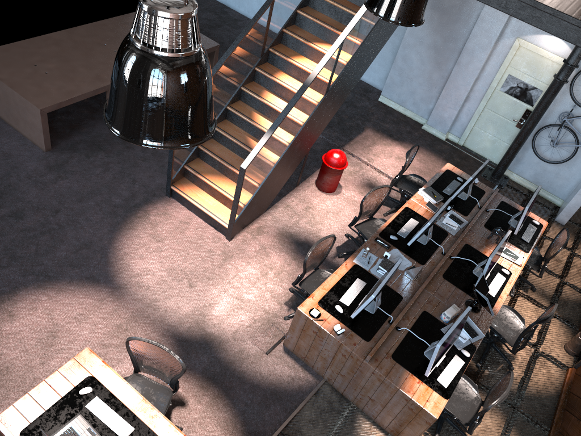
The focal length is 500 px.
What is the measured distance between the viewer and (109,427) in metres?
4.07

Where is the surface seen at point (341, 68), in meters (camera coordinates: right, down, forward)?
(0.69, -2.00, 6.76)

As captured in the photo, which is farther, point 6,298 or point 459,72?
point 459,72

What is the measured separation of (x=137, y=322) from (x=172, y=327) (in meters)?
0.39

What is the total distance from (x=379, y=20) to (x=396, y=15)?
3.73 metres

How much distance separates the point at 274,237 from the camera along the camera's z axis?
7.06 m

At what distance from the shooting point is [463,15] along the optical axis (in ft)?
29.1

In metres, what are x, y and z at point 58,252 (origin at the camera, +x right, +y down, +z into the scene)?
(-2.80, 0.41, 6.06)

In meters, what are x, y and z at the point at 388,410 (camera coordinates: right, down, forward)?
(1.01, 1.99, 5.22)

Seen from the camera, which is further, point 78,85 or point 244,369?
point 78,85

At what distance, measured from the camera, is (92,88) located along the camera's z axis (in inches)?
288

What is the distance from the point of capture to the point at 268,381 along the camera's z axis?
549 cm

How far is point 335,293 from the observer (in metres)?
5.62

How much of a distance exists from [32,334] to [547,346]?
20.9 ft

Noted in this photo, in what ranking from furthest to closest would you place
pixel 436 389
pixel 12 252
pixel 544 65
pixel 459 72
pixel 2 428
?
pixel 459 72
pixel 544 65
pixel 12 252
pixel 436 389
pixel 2 428

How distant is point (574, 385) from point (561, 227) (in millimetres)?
3449

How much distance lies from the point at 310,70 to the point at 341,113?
2967mm

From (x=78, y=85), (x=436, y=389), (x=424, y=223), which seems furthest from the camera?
(x=78, y=85)

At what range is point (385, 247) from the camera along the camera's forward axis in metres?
6.35

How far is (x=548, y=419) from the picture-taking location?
598cm

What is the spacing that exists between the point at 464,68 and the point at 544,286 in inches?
161

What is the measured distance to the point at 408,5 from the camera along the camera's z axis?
11.2ft

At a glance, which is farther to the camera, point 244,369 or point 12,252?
point 12,252
